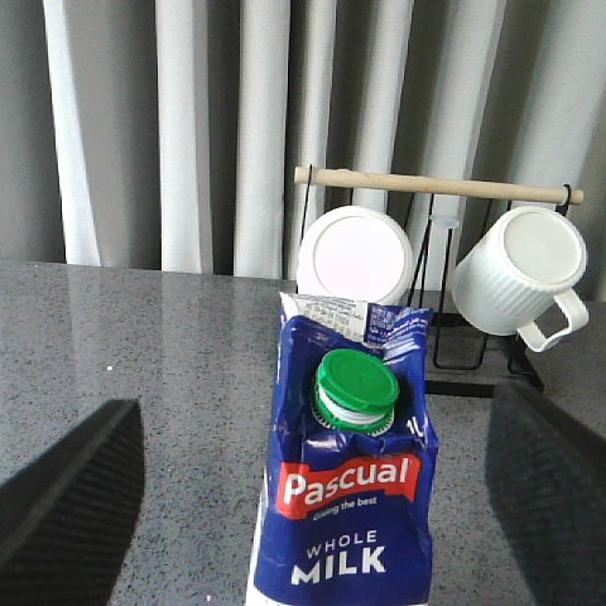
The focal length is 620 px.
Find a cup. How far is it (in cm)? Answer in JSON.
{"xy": [527, 261], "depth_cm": 46.5}
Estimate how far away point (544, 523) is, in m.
0.090
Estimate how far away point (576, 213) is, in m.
0.719
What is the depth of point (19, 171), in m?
0.676
